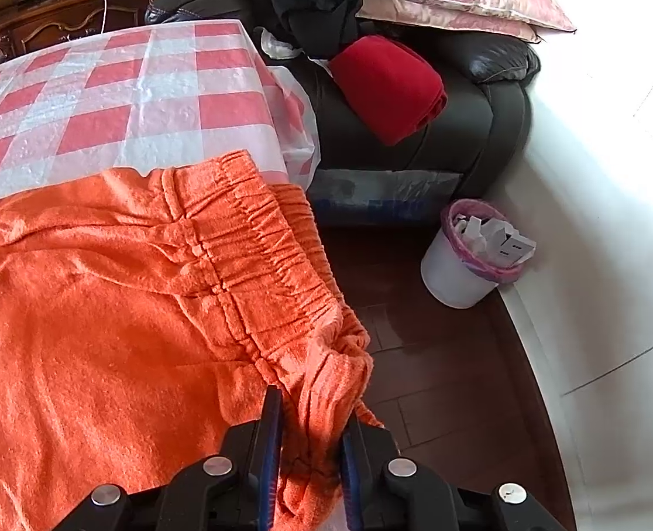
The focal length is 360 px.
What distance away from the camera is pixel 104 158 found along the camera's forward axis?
8.45 inches

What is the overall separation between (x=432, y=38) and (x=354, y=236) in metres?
0.597

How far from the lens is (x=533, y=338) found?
0.896 metres

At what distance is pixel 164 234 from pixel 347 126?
563mm

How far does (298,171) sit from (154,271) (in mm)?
495

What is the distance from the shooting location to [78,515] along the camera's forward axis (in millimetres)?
46

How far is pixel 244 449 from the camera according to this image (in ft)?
0.260

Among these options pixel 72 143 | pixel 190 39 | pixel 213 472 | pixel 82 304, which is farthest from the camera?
pixel 190 39

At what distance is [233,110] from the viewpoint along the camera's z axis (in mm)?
268

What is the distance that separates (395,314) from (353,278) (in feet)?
0.478

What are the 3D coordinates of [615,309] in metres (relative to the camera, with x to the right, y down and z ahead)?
(0.671, 0.075, 0.634)

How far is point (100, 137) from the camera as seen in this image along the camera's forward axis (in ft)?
0.744

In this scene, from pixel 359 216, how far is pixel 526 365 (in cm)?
65.7

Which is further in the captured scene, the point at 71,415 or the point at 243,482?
the point at 71,415

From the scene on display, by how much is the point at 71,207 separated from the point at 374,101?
0.557 m

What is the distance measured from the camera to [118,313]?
0.146 m

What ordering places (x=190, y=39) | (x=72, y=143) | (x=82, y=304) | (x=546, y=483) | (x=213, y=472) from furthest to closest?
(x=546, y=483), (x=190, y=39), (x=72, y=143), (x=82, y=304), (x=213, y=472)

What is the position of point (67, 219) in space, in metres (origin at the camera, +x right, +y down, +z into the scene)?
(-0.144, -0.031, 0.165)

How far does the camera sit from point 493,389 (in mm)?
865

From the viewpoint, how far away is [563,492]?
28.12 inches

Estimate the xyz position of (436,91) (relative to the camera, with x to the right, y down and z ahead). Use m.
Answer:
(0.205, -0.326, 0.593)

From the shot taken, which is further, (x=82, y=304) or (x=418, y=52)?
(x=418, y=52)

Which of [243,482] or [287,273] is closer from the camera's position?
[243,482]
